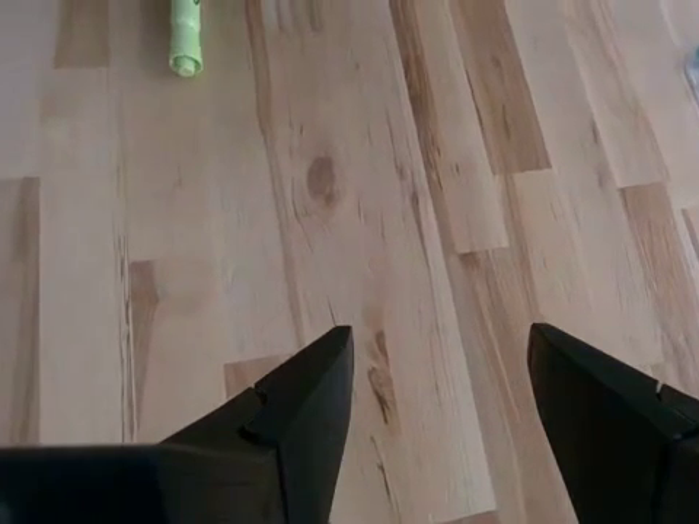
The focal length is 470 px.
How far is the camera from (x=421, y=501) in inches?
9.74

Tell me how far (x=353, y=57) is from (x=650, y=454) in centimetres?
31.2

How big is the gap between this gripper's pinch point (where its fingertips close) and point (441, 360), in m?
0.168

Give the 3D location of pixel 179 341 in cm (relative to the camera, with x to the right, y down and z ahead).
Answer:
(-9.0, 4.3, 26.5)

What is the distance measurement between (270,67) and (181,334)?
17.7cm

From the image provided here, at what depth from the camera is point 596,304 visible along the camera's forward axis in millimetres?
282

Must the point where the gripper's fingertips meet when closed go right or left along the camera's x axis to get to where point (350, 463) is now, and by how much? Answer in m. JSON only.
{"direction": "left", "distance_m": 0.022}

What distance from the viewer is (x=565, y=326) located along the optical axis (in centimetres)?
27.7

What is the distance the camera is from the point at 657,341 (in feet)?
0.910

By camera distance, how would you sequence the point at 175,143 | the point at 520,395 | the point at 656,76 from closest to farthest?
1. the point at 520,395
2. the point at 175,143
3. the point at 656,76

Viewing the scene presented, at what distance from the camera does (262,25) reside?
0.323m

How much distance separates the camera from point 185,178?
0.290 m

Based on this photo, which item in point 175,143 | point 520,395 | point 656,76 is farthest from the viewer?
point 656,76

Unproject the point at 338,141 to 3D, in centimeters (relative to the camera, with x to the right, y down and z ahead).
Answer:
(-0.6, -7.6, 30.3)

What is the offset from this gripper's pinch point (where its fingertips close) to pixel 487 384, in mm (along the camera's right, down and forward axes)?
(57, 53, 158)

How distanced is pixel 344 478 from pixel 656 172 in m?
0.289

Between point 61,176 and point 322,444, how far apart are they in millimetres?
272

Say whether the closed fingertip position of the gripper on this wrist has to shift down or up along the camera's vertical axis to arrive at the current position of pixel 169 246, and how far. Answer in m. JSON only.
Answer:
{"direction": "up", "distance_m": 0.027}

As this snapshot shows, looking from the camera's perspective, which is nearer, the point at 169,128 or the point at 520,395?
the point at 520,395

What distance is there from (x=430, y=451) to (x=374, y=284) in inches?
3.87

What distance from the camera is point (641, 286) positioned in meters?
0.287

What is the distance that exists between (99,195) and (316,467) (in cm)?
25.9

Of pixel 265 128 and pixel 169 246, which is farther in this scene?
pixel 265 128

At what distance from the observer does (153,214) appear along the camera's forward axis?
0.929 ft

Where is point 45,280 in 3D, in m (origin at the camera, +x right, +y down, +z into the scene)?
(-0.161, 0.010, 0.270)

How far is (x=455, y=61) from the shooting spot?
0.325 meters
